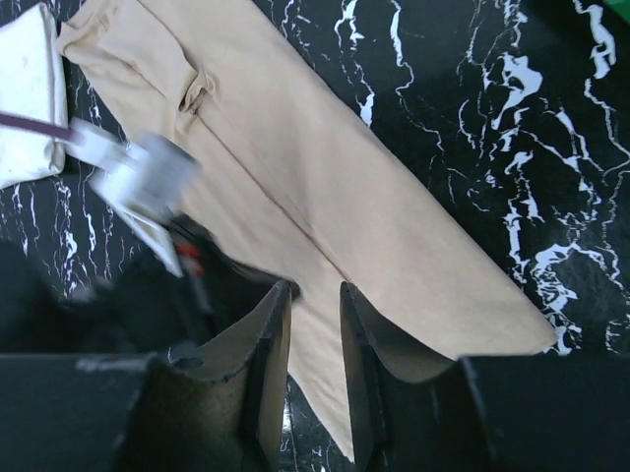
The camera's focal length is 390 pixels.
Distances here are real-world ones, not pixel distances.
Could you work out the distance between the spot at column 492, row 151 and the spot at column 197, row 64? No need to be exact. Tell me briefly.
Around 335 millimeters.
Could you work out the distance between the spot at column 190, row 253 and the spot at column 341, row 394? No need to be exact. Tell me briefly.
Around 225 millimeters.
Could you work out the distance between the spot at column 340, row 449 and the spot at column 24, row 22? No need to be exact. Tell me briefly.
Around 704 millimeters.
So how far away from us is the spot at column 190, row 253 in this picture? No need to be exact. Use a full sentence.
The camera is 233 millimeters from the spot at column 190, row 253.
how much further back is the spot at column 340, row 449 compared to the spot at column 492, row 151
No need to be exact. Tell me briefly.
Roughly 77 millimeters.
